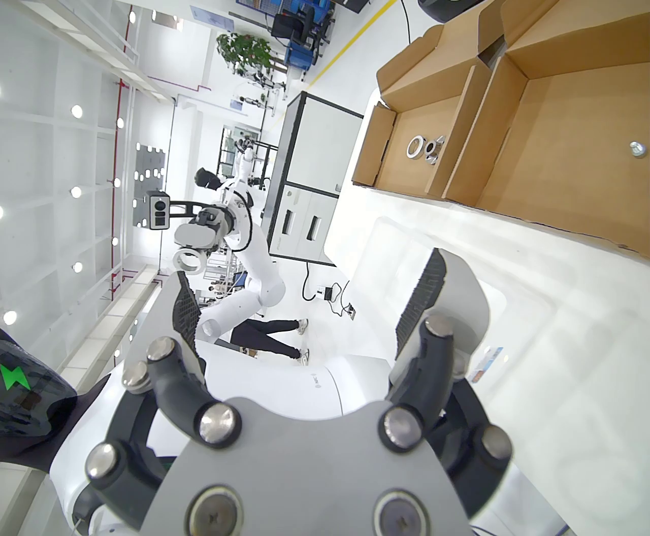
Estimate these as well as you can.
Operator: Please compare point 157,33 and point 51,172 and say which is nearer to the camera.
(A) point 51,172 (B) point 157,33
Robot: A
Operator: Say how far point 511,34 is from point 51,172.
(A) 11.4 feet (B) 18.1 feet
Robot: B
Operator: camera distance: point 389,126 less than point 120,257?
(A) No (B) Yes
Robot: B
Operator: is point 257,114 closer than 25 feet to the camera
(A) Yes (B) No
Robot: A
